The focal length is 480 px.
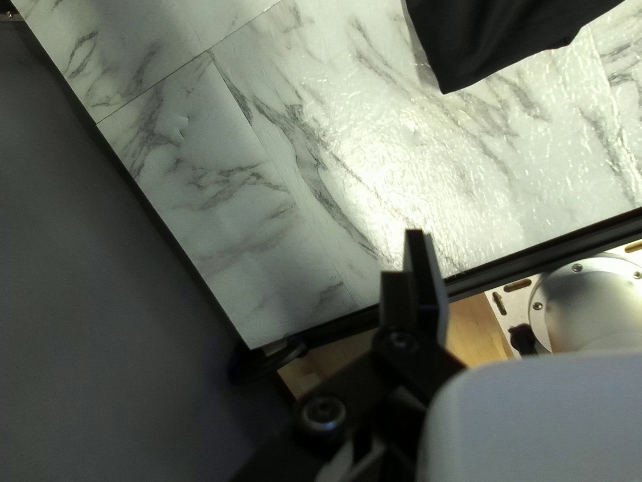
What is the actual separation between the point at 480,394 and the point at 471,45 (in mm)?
393

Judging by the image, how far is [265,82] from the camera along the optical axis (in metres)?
0.47

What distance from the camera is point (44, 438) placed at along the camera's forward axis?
1.335ft

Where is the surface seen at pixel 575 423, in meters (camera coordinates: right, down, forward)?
(0.035, 0.025, 0.064)

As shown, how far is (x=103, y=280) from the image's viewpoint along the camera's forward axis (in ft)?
1.66

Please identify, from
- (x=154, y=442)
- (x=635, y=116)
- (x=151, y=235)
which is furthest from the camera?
(x=151, y=235)

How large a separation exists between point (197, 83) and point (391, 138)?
0.20 m

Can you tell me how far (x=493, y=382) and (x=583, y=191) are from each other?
0.42 metres

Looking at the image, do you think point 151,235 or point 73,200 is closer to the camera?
point 73,200

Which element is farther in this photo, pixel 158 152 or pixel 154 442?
pixel 158 152

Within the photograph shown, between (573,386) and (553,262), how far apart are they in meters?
0.43

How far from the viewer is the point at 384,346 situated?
100 mm

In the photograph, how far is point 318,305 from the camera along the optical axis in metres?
0.56

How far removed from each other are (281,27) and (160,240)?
0.909 feet

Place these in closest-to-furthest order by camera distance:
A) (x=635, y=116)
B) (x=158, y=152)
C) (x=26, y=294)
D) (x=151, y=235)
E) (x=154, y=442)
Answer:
1. (x=635, y=116)
2. (x=26, y=294)
3. (x=154, y=442)
4. (x=158, y=152)
5. (x=151, y=235)

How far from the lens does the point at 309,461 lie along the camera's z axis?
0.09 meters

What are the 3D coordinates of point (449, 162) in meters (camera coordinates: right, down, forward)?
(0.122, -0.074, 0.450)

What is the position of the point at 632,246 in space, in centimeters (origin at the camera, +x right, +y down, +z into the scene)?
(29.8, 0.5, 43.6)

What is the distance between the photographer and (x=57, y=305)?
45.7 cm

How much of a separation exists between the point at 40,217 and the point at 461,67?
406mm

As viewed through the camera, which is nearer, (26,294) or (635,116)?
(635,116)

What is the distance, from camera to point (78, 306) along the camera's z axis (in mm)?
473

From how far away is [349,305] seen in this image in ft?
1.79
